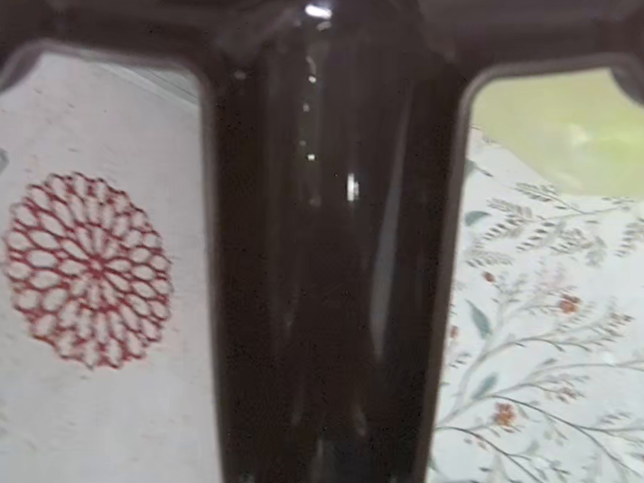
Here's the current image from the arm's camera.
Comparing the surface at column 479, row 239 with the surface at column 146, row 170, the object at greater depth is the surface at column 146, row 170.
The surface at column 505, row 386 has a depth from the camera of 46.9 centimeters.
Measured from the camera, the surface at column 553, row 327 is 45.4 centimeters away.
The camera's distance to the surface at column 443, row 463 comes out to 48.6 centimeters.
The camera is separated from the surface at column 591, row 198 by 44.7 centimeters.
